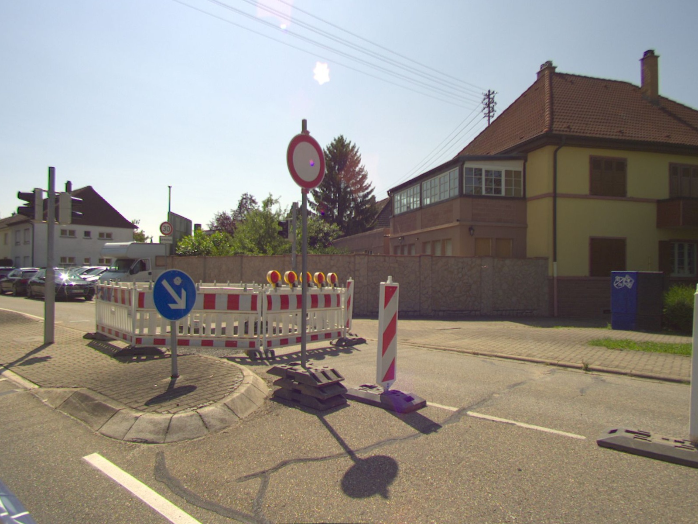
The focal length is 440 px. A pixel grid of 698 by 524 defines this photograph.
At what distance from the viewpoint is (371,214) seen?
1823 inches

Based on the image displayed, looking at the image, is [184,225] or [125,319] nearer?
[125,319]

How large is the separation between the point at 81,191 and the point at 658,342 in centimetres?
5257

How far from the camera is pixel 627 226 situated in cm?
1778

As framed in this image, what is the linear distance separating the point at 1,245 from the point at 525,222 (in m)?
58.8

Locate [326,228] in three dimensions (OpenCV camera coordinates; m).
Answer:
(-2.00, -2.96, 39.12)

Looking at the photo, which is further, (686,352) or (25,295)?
(25,295)

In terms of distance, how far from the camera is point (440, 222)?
61.2 feet

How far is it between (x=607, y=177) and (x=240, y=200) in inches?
1006

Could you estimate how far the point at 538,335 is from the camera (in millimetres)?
10110

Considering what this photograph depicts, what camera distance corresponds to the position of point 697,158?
61.7 feet

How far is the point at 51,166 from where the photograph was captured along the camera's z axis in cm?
795

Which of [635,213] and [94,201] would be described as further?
[94,201]

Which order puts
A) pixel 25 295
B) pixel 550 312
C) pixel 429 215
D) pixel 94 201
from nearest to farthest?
pixel 550 312
pixel 429 215
pixel 25 295
pixel 94 201

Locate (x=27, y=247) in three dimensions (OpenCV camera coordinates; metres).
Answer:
(-33.73, -1.47, 44.13)

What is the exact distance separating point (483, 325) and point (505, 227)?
6134 mm

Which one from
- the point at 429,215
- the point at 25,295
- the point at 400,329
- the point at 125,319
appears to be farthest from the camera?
the point at 25,295

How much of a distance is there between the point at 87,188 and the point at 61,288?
32877 mm

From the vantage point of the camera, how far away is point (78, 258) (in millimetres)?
46234

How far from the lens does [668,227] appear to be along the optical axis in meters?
18.3

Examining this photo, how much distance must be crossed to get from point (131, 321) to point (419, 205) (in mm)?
15943

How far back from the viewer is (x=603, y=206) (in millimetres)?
17466

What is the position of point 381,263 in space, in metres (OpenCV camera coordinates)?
(1.10, 0.06, 15.01)
